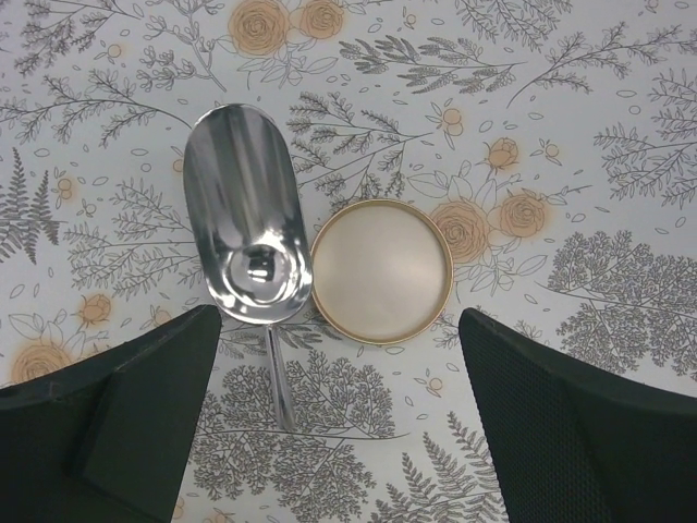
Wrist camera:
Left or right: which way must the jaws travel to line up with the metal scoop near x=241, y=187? left
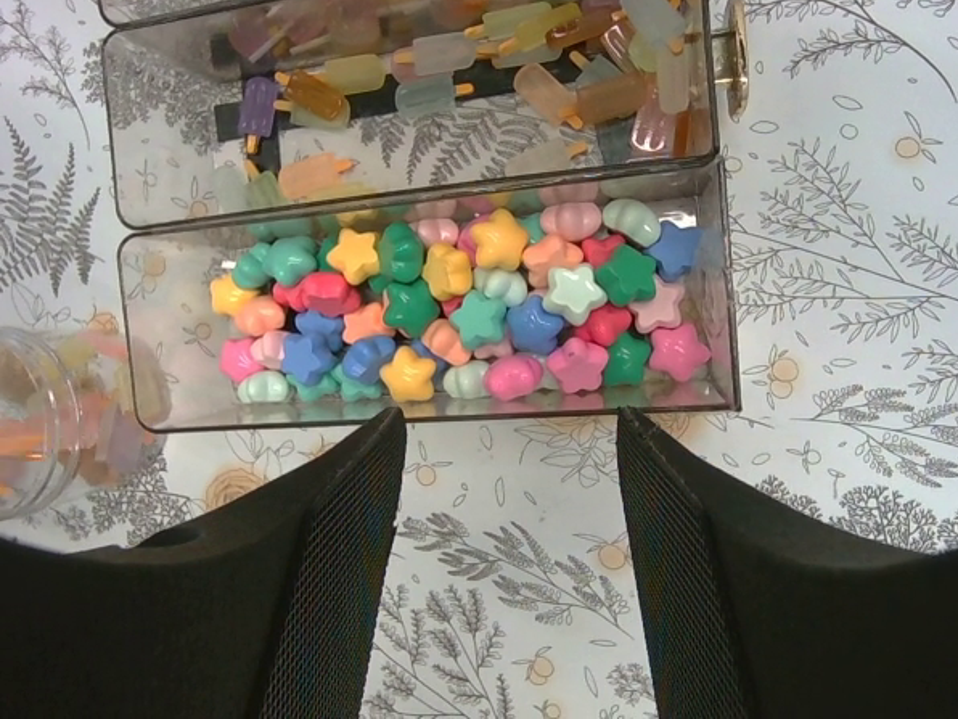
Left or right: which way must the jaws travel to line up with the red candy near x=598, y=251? right
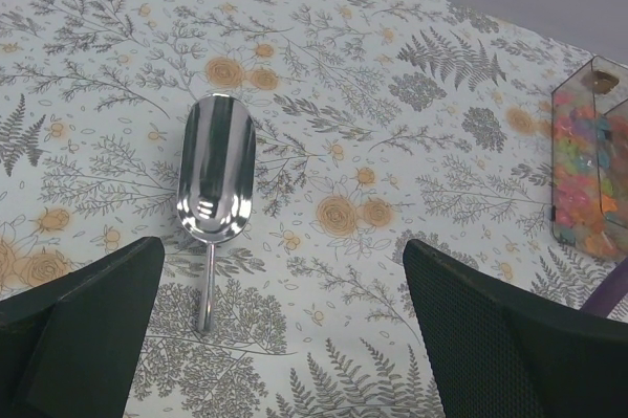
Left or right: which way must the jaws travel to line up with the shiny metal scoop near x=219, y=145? left
